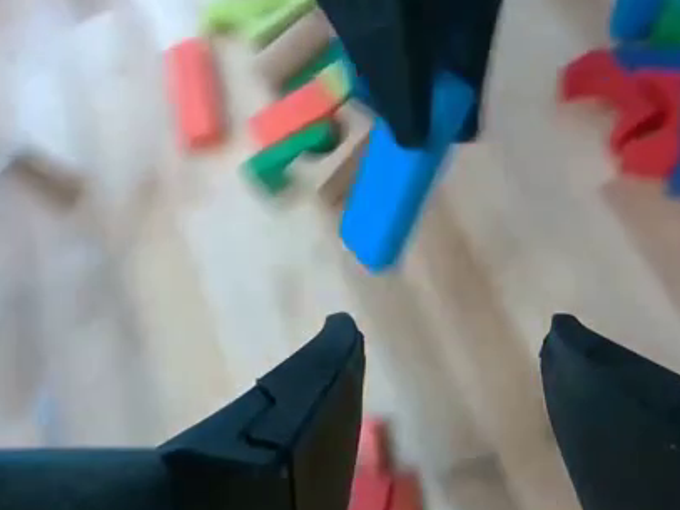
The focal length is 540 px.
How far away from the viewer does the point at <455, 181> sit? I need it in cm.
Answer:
about 35.6 centimeters
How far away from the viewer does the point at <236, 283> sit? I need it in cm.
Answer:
about 37.0 centimeters
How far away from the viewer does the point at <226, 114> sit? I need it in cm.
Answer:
about 41.9 centimeters
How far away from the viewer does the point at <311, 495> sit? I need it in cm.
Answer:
about 6.7 centimeters
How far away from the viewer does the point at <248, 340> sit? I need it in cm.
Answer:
about 35.5 centimeters
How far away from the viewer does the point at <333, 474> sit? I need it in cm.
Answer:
about 7.7 centimeters
